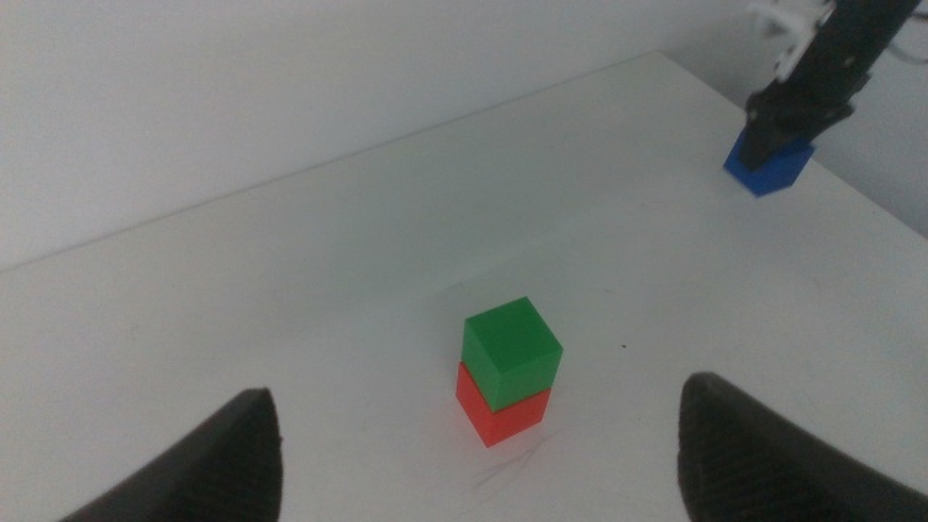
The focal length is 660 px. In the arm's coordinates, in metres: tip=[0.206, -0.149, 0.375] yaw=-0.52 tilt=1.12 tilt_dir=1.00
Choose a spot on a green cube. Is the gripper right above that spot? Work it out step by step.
Green cube: pixel (511, 355)
Spot straight below the gripper: below the picture
Offset right in the picture ~ 0.049 m
Offset up in the picture ~ 0.193 m
Picture right, in the arm's axes = (cos(yaw), sin(yaw)) = (cos(-0.52), sin(-0.52)) = (0.868, -0.497)
Picture up, in the arm's axes = (-sin(yaw), cos(yaw)) = (0.497, 0.868)
Move = offset right * picture right + offset up * picture up = 0.049 * (0.868, -0.497) + 0.193 * (0.497, 0.868) = (0.138, 0.143) m
Goal = tip + move = (0.206, -0.149) + (0.138, 0.143) = (0.344, -0.006) m
Length of the move = sqrt(0.138**2 + 0.143**2) = 0.199 m
Lined up (within 0.02 m)? 0.199 >= 0.02, so no
